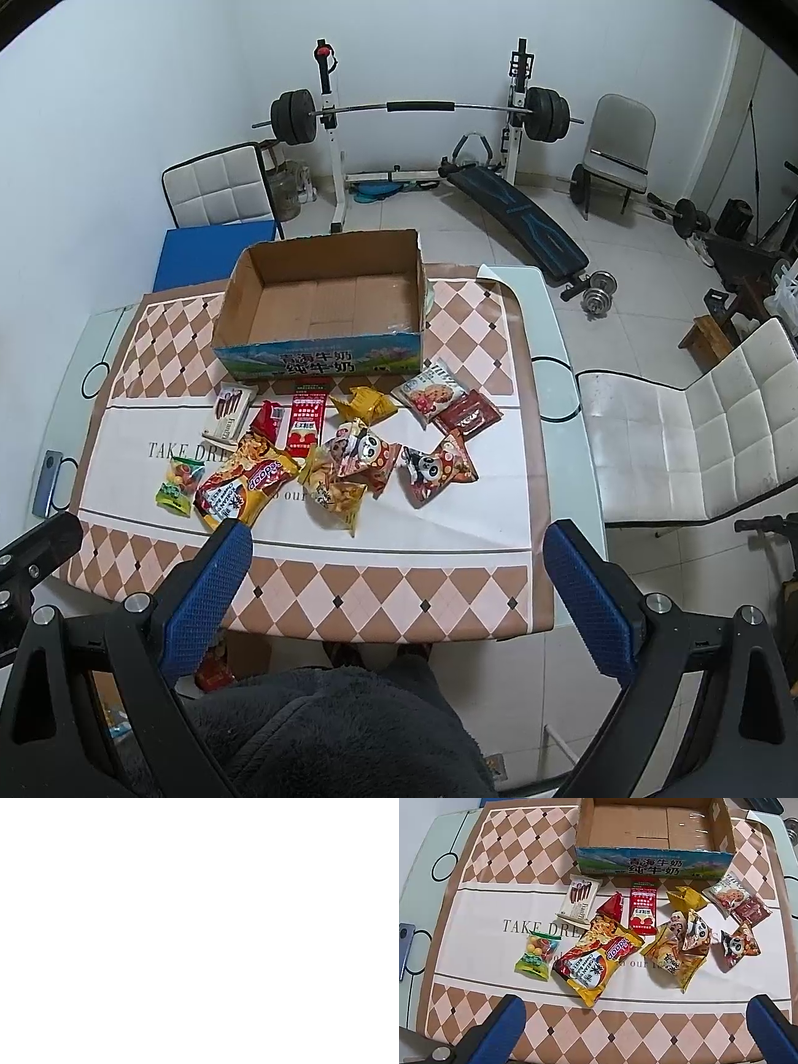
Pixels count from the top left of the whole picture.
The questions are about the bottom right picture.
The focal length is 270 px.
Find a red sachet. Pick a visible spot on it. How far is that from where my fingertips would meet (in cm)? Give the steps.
Where the fingertips would meet: pixel (633, 987), depth ≈ 13.1 cm
Red sachet: pixel (644, 905), depth ≈ 57.9 cm
Ahead = object depth - fingertip depth = 57.9 - 13.1 = 44.8 cm
Right of the fingertips ≈ 2.2 cm
Down from the fingertips ≈ -6.1 cm
Straight-line distance = sqrt(ahead^2 + right^2 + down^2) = sqrt(44.8^2 + 2.2^2 + (-6.1)^2) = 45.3 cm
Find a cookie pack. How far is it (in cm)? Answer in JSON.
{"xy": [728, 894], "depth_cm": 58.3}
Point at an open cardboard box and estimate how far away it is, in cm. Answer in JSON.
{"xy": [655, 856], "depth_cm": 53.2}
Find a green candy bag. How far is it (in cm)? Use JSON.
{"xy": [539, 955], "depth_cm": 50.1}
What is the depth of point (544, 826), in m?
0.67
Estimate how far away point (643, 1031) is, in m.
0.48
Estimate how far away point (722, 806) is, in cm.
59.7
